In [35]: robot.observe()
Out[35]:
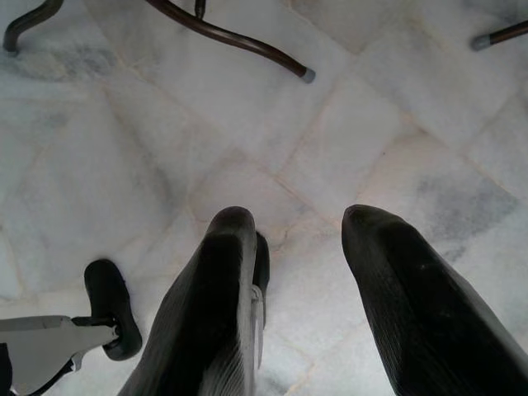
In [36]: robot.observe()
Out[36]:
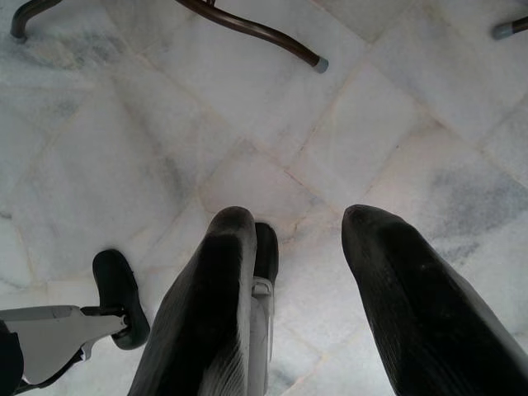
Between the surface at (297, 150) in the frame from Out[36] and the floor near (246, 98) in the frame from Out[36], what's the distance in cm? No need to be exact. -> approximately 14 cm
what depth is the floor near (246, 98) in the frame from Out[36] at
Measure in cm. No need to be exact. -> approximately 64 cm
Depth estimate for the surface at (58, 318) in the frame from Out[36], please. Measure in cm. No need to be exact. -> approximately 42 cm
